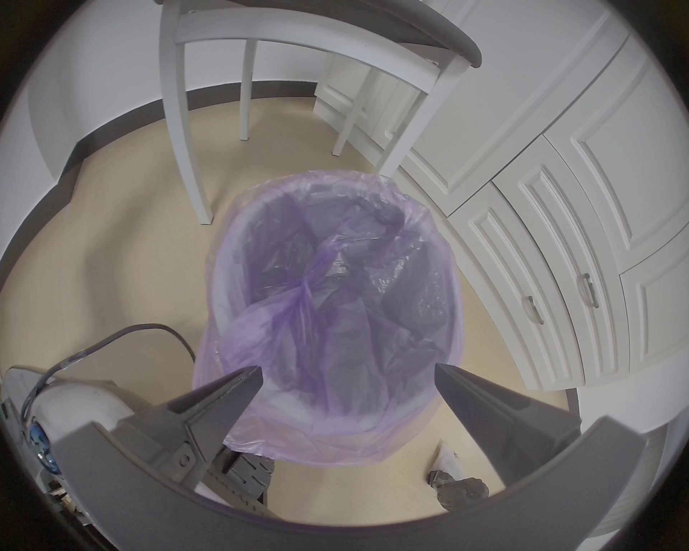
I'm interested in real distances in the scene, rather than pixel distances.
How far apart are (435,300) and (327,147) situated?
68.1 cm

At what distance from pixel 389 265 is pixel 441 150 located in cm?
48.3

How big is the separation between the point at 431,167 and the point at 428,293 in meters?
0.508

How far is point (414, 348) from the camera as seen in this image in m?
0.147

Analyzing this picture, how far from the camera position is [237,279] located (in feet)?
0.383

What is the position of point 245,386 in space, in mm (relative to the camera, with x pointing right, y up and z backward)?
(-46, -50, -71)

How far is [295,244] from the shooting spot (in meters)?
0.210

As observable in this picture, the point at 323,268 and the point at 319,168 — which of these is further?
the point at 319,168

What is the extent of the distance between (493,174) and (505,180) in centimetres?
3.4

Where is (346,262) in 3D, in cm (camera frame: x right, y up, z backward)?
(0.2, 1.8, -23.7)

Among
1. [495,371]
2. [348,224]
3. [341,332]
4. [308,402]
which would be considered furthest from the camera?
[495,371]

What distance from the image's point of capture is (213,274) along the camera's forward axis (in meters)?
0.108

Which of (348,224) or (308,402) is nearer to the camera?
(308,402)

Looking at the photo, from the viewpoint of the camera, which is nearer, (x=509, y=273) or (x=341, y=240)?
(x=341, y=240)

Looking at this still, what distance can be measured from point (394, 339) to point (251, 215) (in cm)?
15.8

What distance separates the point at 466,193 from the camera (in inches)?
17.58

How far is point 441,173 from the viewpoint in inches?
18.63

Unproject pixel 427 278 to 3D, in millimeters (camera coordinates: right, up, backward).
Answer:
(80, -2, -170)

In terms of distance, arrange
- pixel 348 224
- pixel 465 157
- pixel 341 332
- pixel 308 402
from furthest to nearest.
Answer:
pixel 465 157 → pixel 348 224 → pixel 341 332 → pixel 308 402

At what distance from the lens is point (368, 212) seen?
0.681 feet

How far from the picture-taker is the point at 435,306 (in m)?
0.159

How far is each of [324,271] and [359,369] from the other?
13.1cm

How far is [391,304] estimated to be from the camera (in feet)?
0.591
